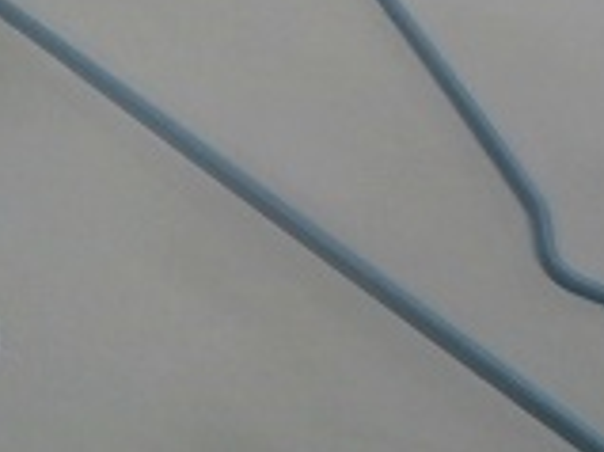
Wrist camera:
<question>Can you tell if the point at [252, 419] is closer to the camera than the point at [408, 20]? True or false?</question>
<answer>True</answer>
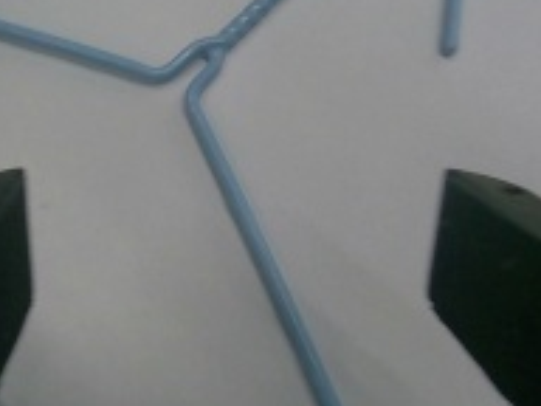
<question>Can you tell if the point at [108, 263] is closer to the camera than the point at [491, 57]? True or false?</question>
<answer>True</answer>
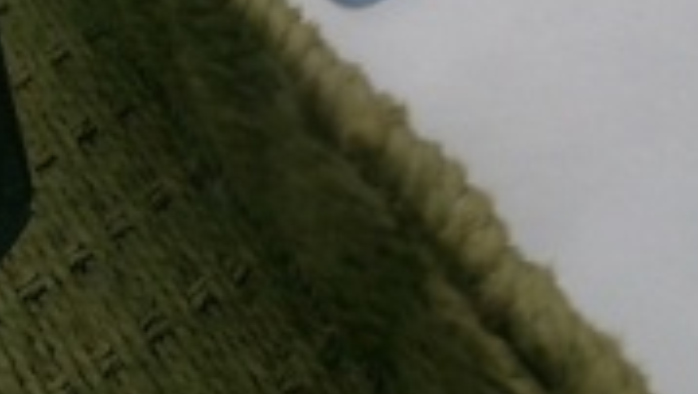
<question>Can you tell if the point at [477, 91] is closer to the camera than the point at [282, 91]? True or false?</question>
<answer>False</answer>
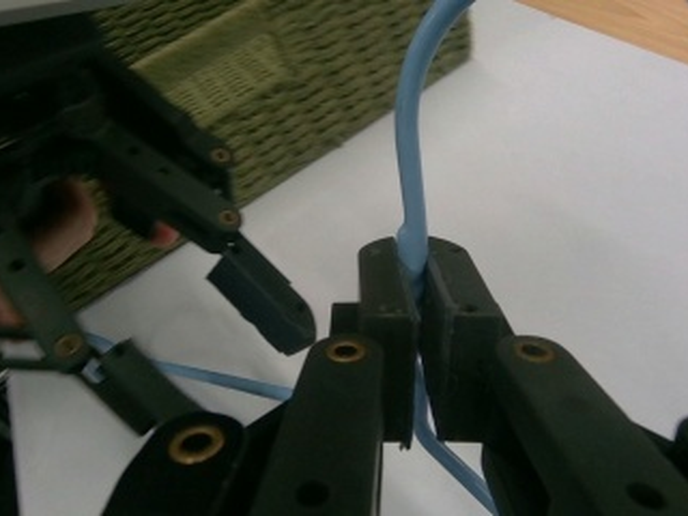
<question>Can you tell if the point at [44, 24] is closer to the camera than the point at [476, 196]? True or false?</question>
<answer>True</answer>
